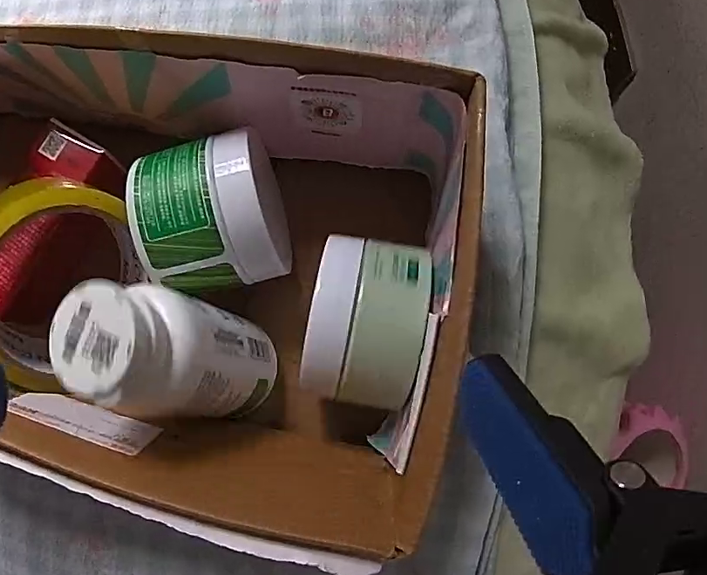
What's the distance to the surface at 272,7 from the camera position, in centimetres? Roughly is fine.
It's 27 cm away.
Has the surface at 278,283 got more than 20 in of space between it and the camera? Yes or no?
No
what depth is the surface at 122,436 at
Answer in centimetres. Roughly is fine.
I'd estimate 18 cm.
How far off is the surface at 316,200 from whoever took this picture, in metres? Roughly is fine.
Approximately 0.25 m.
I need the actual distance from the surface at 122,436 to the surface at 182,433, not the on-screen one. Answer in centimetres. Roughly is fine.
Close to 3 cm.
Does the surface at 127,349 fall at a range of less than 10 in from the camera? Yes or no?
Yes
